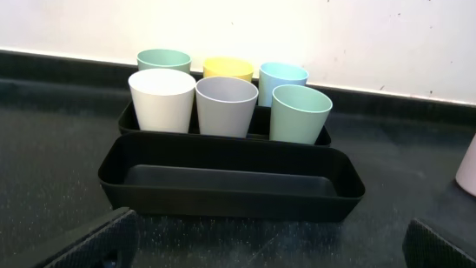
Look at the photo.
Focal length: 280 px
Input: Which side is the white cup at pixel x=162, y=86 on compared to the green cup at pixel x=294, y=125 in the image, right or left?
Output: Left.
Input: the spot where the tray at pixel x=181, y=174 is: what camera-relative move (left/right, up/down, forward/back) gets the yellow cup at pixel x=221, y=66 there? Measure in millimetres.
Output: 33 millimeters left / 163 millimeters down / 118 millimeters back.
Input: Which way does the white cup at pixel x=162, y=86 have to go in the picture to reach the tray at pixel x=181, y=174? Up or down?
Output: Down.
